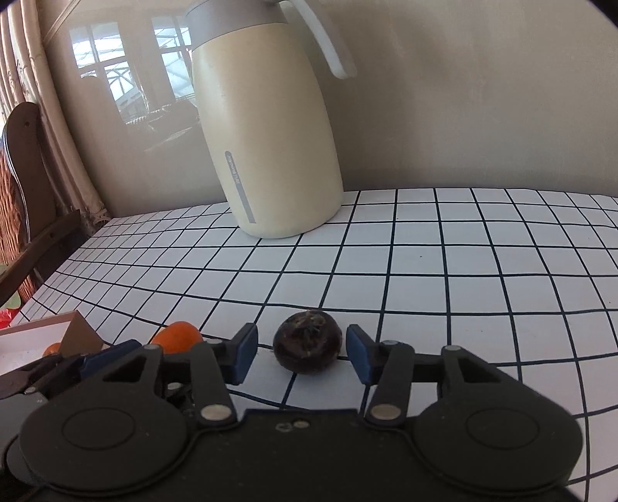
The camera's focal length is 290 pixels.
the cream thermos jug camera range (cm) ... 23.9
